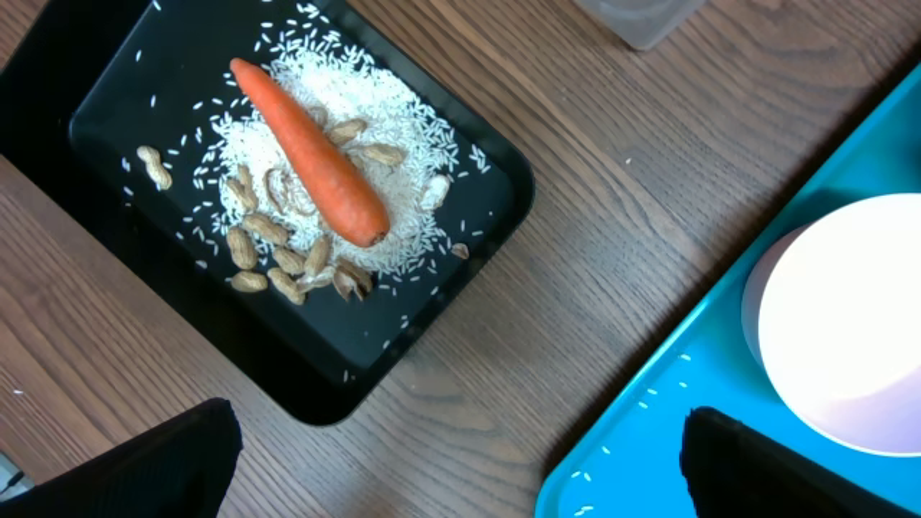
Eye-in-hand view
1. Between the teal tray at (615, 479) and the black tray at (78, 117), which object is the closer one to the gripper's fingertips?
teal tray
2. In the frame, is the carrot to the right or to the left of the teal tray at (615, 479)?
left
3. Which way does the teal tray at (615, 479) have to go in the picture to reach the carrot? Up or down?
up
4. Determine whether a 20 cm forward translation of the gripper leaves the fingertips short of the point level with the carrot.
no
